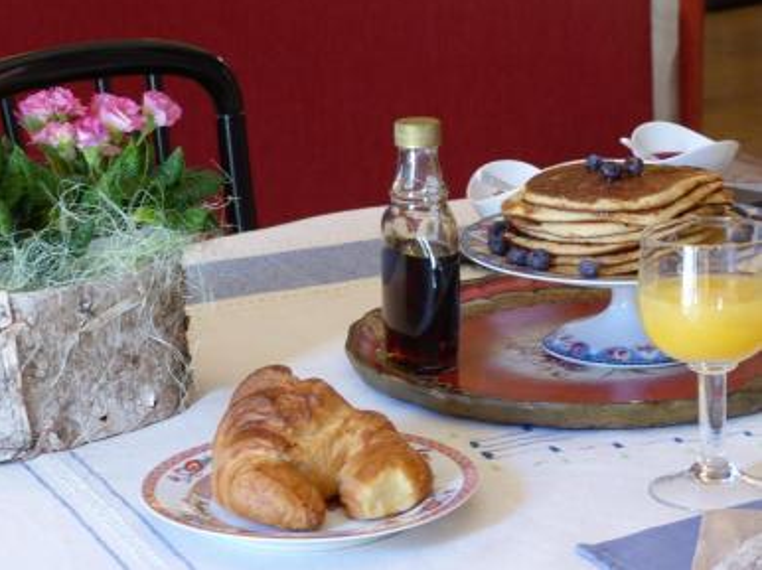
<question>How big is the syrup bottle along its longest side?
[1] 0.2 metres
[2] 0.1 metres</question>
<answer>1</answer>
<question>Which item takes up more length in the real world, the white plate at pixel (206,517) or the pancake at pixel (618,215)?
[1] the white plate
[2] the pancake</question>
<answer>1</answer>
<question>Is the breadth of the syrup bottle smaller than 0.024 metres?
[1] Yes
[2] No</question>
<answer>2</answer>
